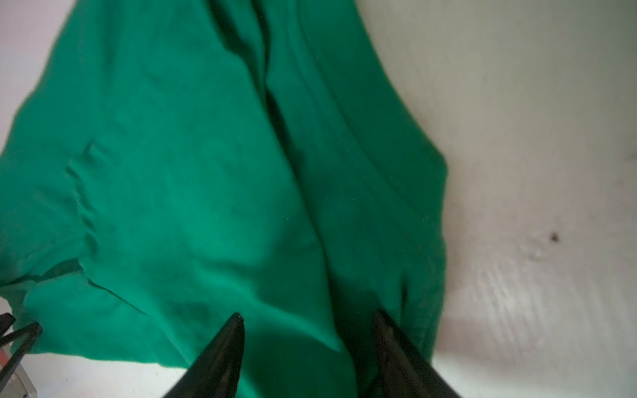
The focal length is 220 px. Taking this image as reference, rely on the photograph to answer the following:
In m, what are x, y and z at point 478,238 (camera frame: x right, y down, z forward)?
(0.057, 0.013, 0.075)

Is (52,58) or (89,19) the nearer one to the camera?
(89,19)

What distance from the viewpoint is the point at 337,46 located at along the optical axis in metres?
0.078

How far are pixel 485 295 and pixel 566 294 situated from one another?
2.0cm

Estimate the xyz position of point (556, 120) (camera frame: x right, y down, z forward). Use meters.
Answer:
(0.069, -0.020, 0.062)

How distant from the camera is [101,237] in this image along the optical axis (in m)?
0.159

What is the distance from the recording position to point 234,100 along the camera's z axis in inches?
3.66

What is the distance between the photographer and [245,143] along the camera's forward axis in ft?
0.314

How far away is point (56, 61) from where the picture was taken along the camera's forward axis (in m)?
0.144

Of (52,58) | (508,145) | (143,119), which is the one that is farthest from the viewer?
(52,58)

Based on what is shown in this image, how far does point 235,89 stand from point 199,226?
0.067 metres

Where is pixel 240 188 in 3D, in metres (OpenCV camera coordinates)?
(-0.031, -0.004, 0.102)

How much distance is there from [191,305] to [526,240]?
15.2 centimetres

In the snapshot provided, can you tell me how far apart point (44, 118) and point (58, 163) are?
0.031m

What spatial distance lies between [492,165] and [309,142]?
0.200ft

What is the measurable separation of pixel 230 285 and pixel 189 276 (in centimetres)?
3.2

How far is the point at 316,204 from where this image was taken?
0.303 ft

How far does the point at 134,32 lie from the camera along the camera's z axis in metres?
0.108

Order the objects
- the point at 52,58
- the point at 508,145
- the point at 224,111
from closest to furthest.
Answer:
the point at 508,145, the point at 224,111, the point at 52,58

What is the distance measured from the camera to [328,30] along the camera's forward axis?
78 mm

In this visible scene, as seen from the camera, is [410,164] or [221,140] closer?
[410,164]

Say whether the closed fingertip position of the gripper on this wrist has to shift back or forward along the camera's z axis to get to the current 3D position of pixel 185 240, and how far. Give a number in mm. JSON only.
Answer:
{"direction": "forward", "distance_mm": 30}

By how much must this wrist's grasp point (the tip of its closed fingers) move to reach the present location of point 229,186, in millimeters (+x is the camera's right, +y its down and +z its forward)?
(-36, -55, 10)

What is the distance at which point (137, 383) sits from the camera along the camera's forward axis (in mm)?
213

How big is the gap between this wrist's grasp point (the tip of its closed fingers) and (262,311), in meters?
0.022

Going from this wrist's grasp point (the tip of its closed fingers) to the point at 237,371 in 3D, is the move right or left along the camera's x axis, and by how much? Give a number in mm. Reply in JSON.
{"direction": "left", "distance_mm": 26}
